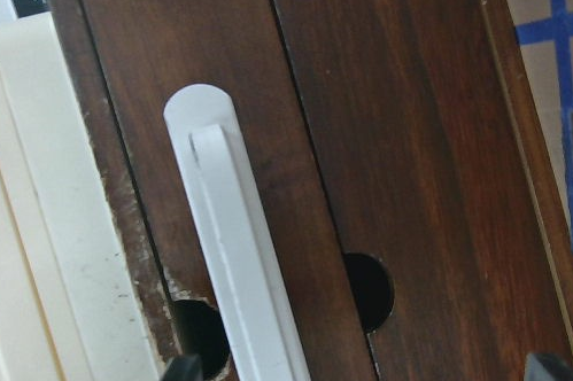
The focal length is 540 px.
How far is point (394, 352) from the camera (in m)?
0.248
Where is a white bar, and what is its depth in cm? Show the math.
Location: (200, 115)
Opposite edges: (220, 305), (284, 287)
Span in pixels = √((284 − 220)² + (305 − 287)²) = 66 px
Physical span ≈ 2.6 cm
Distance = focal length × physical span / span in pixels = 540 × 2.6 / 66 = 21.3 cm
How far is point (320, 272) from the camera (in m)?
0.241
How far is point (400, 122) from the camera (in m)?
0.248
